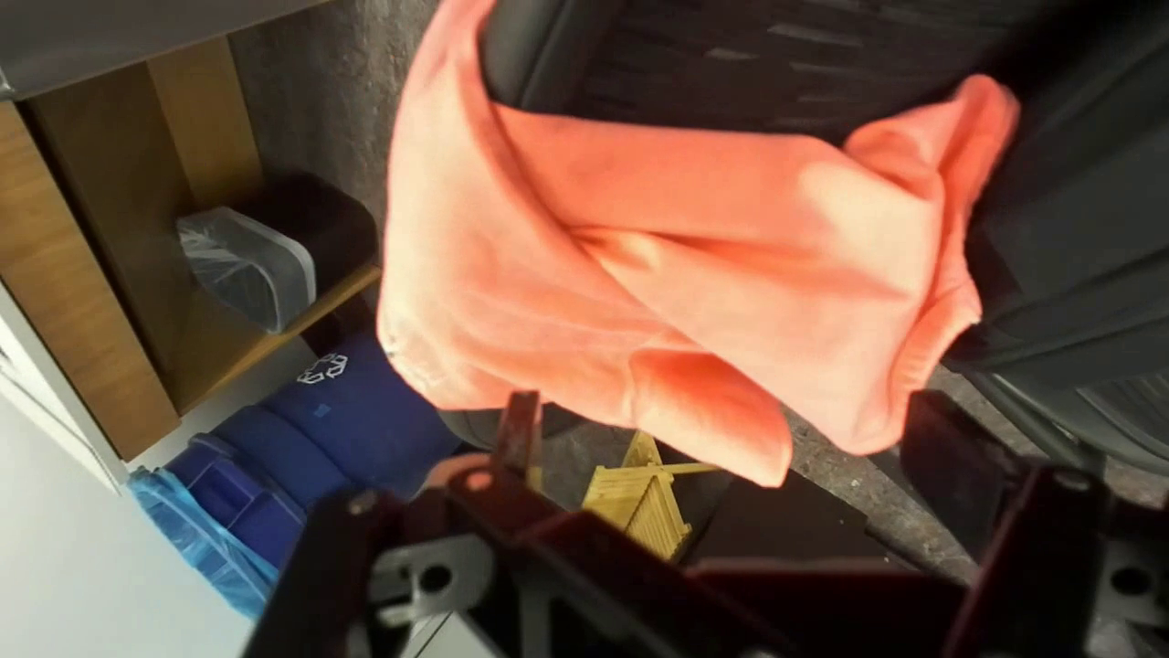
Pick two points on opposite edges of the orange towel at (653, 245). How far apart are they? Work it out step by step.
True size ≈ 19.8 cm
Edge pixels: (389, 205), (977, 296)
Apparent size = √((977 − 389)² + (296 − 205)²) = 595 px
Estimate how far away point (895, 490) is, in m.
1.41
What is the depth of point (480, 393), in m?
0.25
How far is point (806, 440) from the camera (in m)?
1.48
